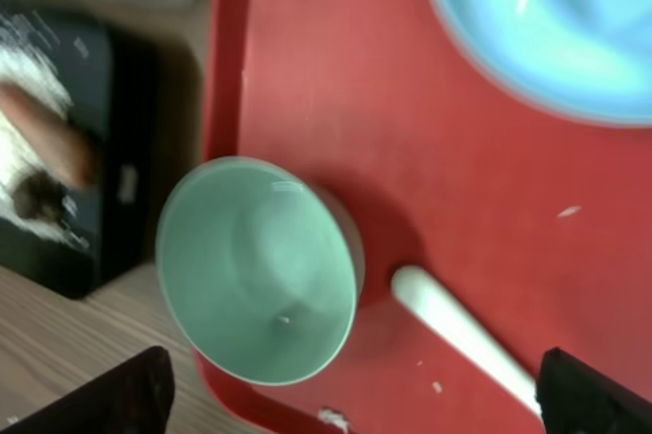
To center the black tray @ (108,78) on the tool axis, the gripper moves 13.9 cm left and 3.8 cm up.
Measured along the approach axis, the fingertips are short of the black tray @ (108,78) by 17.8 cm.
